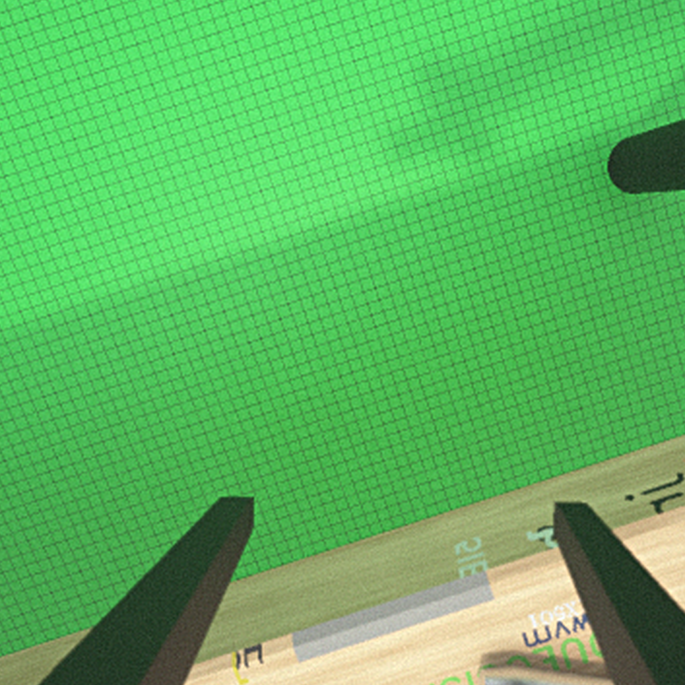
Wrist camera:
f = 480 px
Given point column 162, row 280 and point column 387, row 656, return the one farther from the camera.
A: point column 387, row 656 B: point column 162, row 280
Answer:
B
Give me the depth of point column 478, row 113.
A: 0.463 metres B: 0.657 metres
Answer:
B
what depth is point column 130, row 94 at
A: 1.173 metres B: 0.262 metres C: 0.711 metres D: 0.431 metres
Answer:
C
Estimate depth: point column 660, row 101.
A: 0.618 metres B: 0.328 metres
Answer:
A
